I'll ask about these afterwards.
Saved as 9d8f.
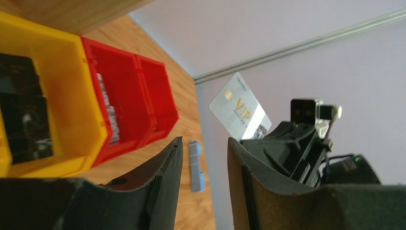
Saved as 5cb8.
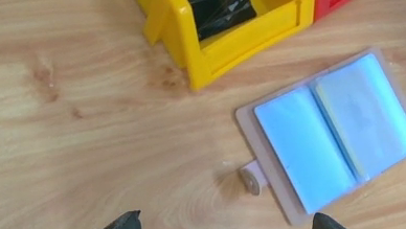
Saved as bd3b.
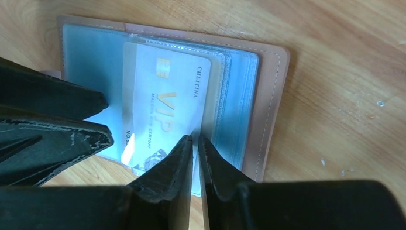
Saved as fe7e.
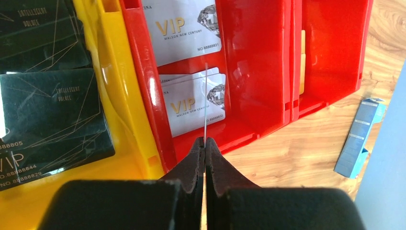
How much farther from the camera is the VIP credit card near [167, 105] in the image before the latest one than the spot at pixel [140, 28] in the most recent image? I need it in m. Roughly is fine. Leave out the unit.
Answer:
0.05
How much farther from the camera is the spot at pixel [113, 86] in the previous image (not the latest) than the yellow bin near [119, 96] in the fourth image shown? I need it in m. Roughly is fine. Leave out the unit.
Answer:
0.05
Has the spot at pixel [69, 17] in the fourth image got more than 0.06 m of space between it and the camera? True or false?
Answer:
true
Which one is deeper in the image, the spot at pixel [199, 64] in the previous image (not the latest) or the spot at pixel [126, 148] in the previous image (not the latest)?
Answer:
spot at pixel [126, 148] in the previous image (not the latest)
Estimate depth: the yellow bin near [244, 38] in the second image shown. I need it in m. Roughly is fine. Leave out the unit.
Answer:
0.34
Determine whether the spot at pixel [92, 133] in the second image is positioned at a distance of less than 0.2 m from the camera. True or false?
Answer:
false
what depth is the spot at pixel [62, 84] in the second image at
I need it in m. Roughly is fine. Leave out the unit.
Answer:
0.34
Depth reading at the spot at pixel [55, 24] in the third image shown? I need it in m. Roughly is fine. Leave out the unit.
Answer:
0.18
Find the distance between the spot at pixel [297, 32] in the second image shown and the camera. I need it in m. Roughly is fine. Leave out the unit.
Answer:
0.40
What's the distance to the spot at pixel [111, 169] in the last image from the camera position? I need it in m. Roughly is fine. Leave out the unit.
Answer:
0.18
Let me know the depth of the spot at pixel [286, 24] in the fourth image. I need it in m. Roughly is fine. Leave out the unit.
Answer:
0.15
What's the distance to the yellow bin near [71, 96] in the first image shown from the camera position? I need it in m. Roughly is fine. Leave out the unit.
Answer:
0.28
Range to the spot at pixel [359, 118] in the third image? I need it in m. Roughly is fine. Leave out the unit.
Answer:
0.12
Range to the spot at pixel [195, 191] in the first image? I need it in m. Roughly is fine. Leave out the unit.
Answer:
0.66
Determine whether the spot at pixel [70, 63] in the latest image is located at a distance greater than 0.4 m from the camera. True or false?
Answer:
false
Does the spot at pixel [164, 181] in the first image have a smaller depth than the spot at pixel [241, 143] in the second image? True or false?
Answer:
true
